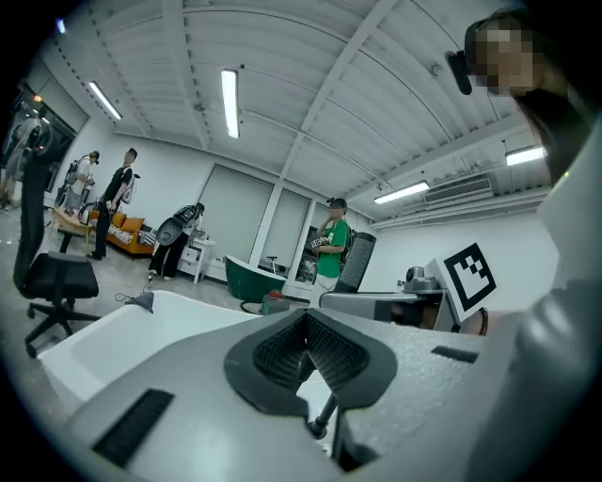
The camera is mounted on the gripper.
From the camera's point of view, is the surface at (383, 187) more than 4.3 feet away?
A: No B: Yes
B
Check which of the surface at (431, 222) and the surface at (220, 300) is farther from the camera.
A: the surface at (220, 300) B: the surface at (431, 222)
B
What is the distance between the camera and the surface at (296, 239)?
A: 16.4 feet B: 11.7 feet
B
Okay, the surface at (257, 283) versus the surface at (218, 219): which one's closer to the camera?
A: the surface at (218, 219) B: the surface at (257, 283)
B
Could you work out the distance between the surface at (296, 239) and the surface at (431, 222)?
A: 10.9 feet B: 6.1 feet
A
depth from camera for the surface at (217, 200)
A: 9.8 feet B: 6.6 feet C: 4.5 feet D: 3.0 feet
A
Roughly how far is the surface at (217, 200) from the surface at (383, 187) in the actual scene?
A: 11.9 feet B: 6.2 feet
A
